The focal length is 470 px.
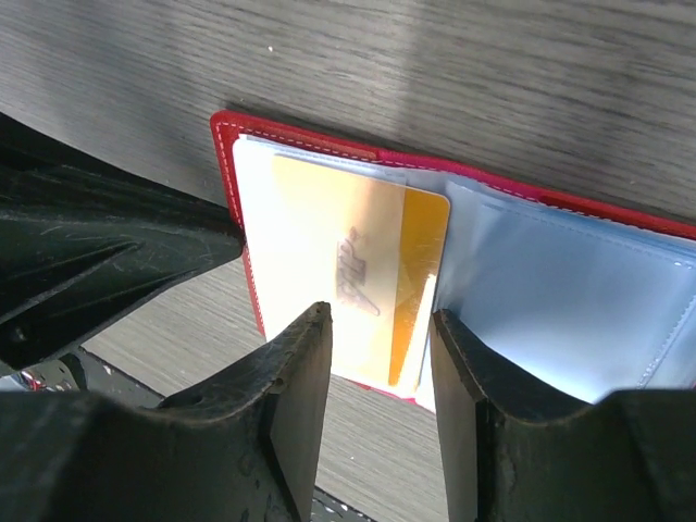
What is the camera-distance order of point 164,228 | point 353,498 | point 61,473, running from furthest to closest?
point 353,498 → point 164,228 → point 61,473

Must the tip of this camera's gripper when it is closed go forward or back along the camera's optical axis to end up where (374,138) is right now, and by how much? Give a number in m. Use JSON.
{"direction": "back", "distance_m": 0.018}

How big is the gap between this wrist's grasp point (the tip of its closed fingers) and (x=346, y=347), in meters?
0.031

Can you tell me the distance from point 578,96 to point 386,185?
5.2 cm

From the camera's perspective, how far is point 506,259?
0.122 meters

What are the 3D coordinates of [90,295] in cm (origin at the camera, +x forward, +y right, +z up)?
(16.1, -8.4, -1.1)

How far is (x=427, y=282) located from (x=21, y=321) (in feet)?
0.415

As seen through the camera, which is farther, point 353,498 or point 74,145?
point 353,498

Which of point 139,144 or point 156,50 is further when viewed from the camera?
point 139,144

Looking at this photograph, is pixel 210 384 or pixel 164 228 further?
pixel 164 228

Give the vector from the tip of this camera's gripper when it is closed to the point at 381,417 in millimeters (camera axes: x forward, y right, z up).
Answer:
(61, 5, -53)

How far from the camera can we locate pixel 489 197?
116 millimetres

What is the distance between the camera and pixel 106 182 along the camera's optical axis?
146mm

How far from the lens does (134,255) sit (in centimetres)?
15.6

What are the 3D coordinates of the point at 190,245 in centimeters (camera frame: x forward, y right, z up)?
(16.3, -5.2, 0.5)

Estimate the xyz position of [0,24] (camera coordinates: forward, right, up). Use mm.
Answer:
(188, -130, 89)

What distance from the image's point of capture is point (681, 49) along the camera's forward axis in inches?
3.33

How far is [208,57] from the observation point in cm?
14.6

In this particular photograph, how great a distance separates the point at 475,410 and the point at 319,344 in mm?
56

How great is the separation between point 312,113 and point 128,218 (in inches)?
2.44

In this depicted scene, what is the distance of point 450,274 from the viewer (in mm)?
134

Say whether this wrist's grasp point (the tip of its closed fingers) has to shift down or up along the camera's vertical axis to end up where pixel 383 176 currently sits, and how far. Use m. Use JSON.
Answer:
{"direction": "up", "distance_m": 0.040}

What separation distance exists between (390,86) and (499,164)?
3.4 cm

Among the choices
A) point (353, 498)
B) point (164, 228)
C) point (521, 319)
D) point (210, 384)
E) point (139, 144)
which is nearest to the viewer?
point (210, 384)

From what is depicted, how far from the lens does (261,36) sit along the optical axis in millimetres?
132

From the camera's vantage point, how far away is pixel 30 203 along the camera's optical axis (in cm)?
12.5

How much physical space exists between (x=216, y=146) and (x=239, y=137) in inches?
0.52
